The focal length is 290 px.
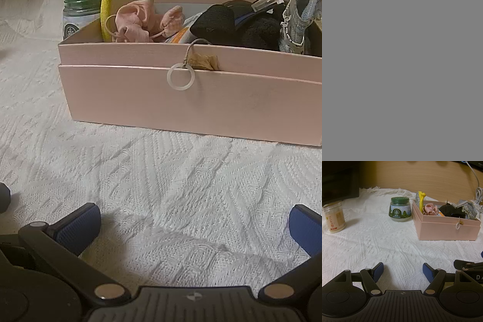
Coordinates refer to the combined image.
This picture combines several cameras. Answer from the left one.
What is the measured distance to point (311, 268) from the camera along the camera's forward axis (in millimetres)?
63

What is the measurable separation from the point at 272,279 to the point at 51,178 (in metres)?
0.15

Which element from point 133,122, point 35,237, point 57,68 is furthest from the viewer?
point 57,68

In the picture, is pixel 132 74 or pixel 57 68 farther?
pixel 57 68

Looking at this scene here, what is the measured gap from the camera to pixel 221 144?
19.5 centimetres

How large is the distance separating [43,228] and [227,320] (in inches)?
2.76

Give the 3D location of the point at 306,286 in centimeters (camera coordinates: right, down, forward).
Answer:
(3.3, 3.0, 5.7)

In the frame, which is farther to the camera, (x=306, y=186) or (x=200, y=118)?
(x=200, y=118)

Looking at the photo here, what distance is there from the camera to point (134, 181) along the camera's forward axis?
17.7cm

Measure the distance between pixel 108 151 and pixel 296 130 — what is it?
5.13 inches

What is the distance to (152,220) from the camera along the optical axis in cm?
15.6

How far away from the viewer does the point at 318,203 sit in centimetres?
14.8

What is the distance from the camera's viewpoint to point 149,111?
20.2 cm

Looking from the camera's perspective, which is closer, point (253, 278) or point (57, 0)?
point (253, 278)

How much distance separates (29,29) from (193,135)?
0.41m

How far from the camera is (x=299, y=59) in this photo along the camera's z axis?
14.9cm

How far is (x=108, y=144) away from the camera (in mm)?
206

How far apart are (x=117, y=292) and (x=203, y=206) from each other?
0.11m

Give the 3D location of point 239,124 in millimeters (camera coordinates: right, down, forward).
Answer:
(53, -24, 189)

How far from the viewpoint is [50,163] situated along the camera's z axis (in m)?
0.19

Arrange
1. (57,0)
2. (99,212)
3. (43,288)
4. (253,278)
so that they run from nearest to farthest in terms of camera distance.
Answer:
(43,288) → (253,278) → (99,212) → (57,0)

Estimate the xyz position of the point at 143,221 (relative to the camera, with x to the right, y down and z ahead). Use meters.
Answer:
(-0.010, 0.033, 0.155)

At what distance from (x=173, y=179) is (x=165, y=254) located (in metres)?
0.05
